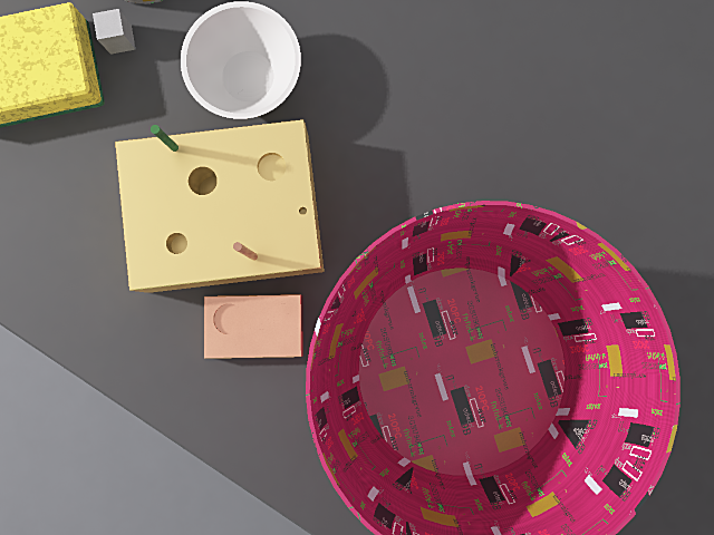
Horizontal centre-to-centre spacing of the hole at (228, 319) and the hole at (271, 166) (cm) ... 11
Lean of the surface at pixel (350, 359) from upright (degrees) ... 23
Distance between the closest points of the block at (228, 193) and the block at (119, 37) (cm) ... 8
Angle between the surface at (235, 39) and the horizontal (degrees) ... 56
